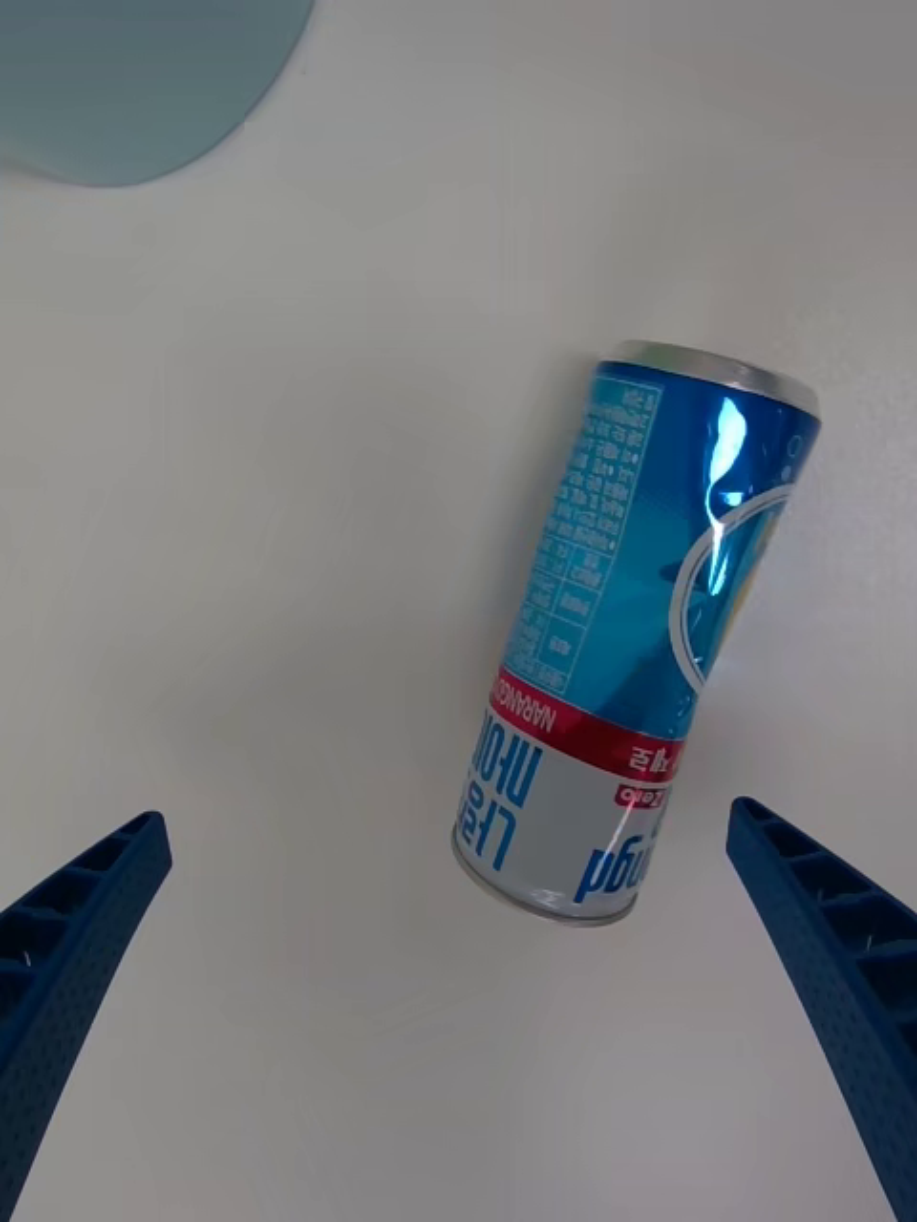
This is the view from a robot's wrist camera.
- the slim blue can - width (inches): 1.8
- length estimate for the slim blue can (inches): 5.1
